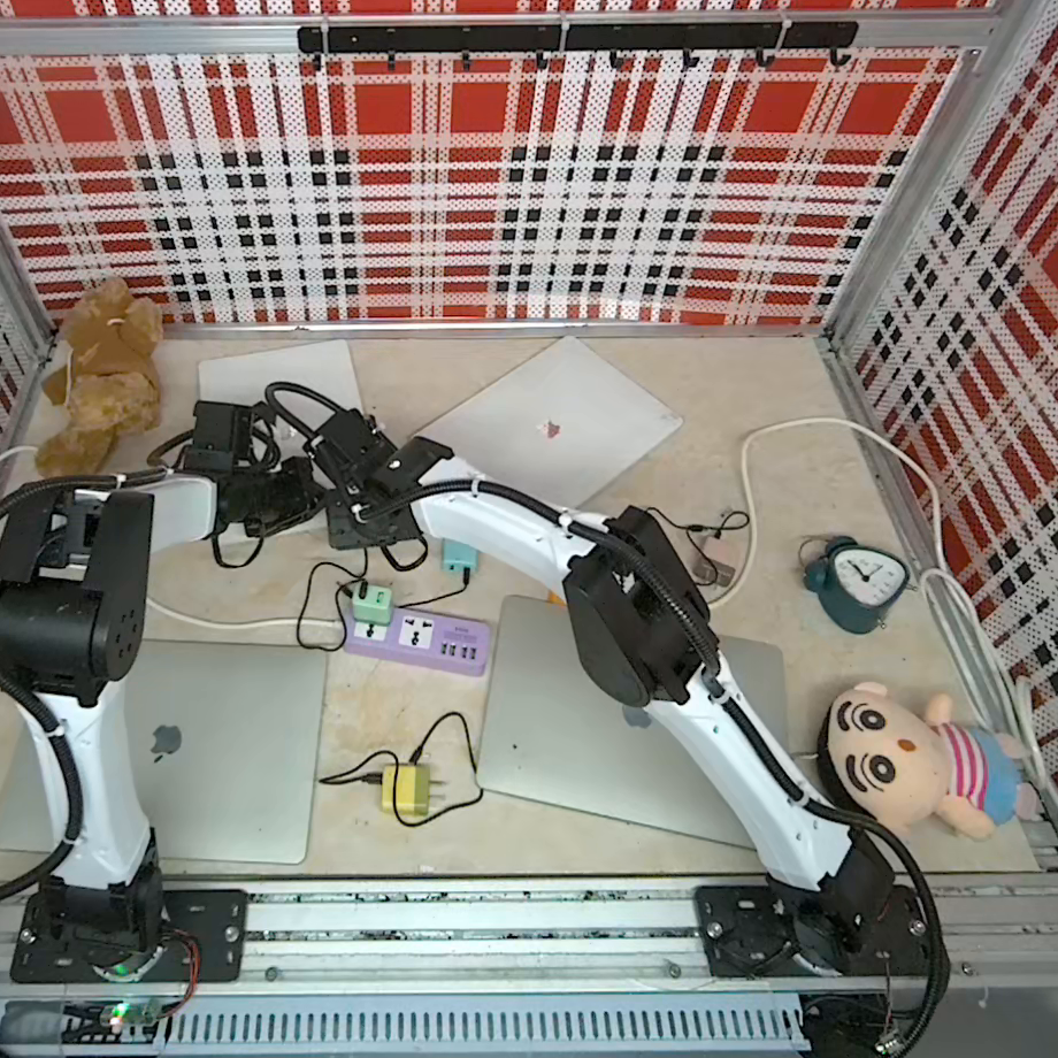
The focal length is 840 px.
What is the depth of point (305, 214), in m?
1.139
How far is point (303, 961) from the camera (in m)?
0.743
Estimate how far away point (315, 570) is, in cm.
92.7
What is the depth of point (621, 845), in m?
0.807
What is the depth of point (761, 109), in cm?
101.1
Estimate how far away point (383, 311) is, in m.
1.272
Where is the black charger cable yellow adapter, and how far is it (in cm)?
(408, 795), 80.6 cm
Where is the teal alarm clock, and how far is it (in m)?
(853, 584), 0.928 m
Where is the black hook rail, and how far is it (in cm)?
(764, 37), 89.9 cm
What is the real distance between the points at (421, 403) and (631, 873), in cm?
60.3
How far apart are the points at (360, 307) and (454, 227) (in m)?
0.201
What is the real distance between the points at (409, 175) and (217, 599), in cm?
58.1
